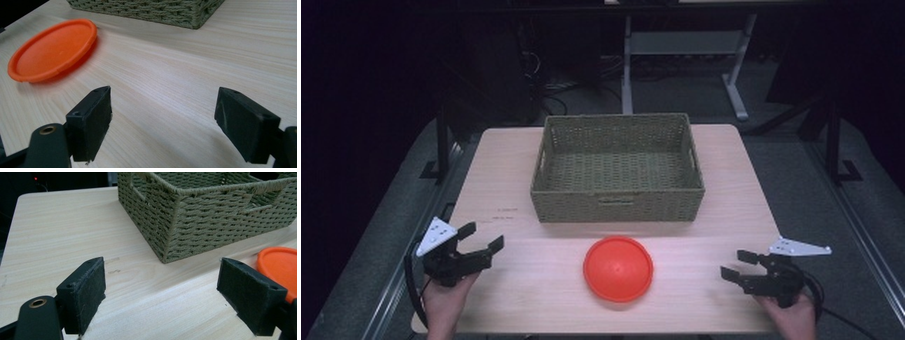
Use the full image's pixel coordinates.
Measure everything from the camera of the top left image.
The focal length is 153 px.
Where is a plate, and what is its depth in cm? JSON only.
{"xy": [52, 50], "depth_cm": 26.8}
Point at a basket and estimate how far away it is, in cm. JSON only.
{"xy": [157, 10], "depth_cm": 21.7}
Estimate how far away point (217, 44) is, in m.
0.171
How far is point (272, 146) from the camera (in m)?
0.063
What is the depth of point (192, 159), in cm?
11.0
